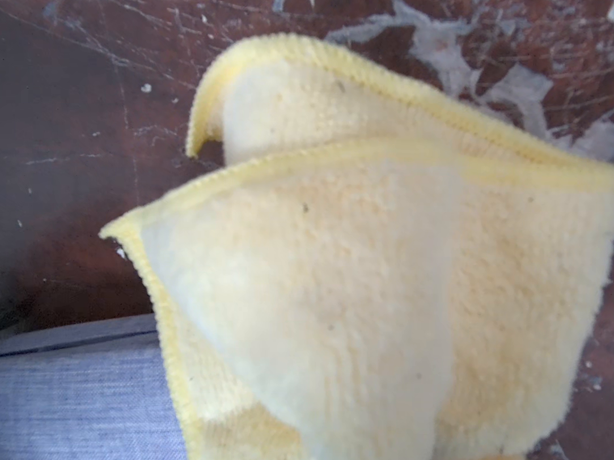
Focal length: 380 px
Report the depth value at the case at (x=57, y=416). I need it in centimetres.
14

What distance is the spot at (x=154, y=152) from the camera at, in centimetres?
14

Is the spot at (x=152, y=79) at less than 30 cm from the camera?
yep

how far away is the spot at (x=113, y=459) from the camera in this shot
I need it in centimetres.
13

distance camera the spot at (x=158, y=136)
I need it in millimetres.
141

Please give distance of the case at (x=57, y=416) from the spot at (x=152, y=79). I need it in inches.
4

